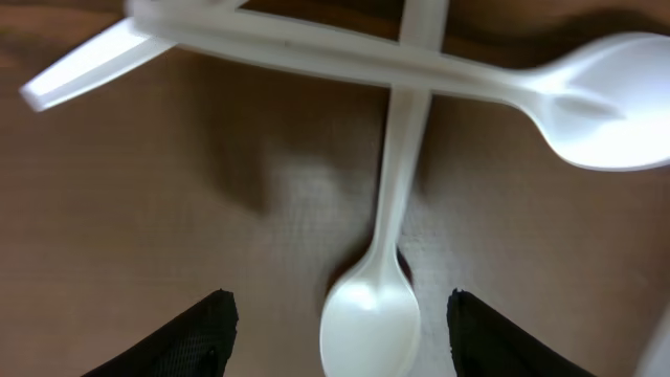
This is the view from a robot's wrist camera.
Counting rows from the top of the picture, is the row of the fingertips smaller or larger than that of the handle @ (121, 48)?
Larger
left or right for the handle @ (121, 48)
Left
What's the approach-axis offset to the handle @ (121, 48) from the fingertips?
3.4 centimeters
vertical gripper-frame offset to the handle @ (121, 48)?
Up by 6.6 centimeters
